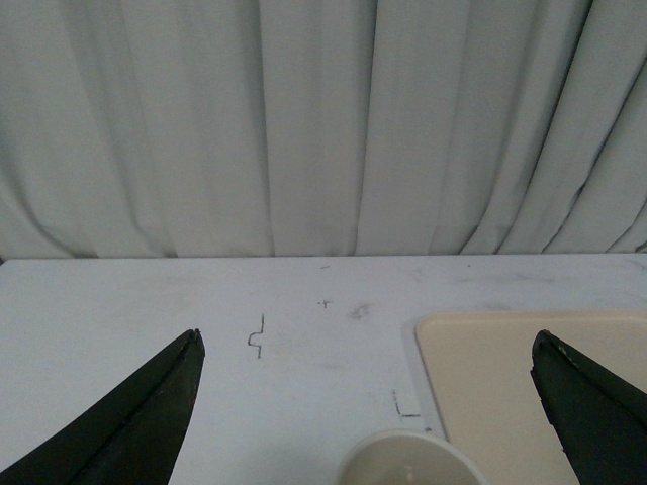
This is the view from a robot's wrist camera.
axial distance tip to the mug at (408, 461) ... 3.3in
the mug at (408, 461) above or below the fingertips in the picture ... below
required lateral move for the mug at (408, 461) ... right
